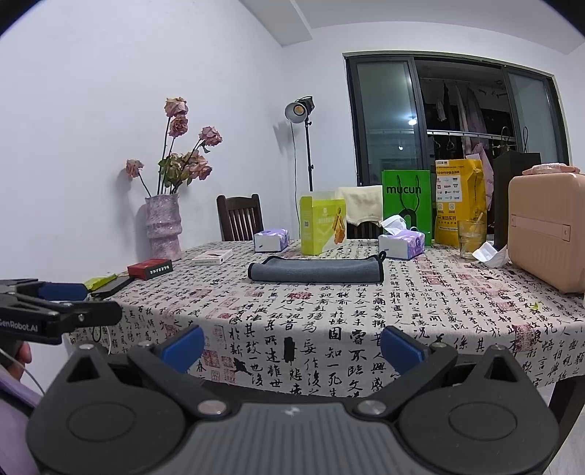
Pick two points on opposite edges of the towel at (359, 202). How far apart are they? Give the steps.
True size ≈ 25.8 cm
Opposite edges: (359, 186), (359, 224)
Apparent size = 224 - 186 = 38 px
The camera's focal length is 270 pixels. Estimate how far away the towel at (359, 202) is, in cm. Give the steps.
Distance from the camera = focal length × true size / apparent size = 270 × 25.8 / 38 = 183.3 cm
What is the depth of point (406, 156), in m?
2.231
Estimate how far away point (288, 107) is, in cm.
191.8
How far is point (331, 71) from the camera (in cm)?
207.9
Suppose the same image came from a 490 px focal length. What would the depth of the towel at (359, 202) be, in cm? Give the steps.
Distance from the camera = focal length × true size / apparent size = 490 × 25.8 / 38 = 332.7 cm
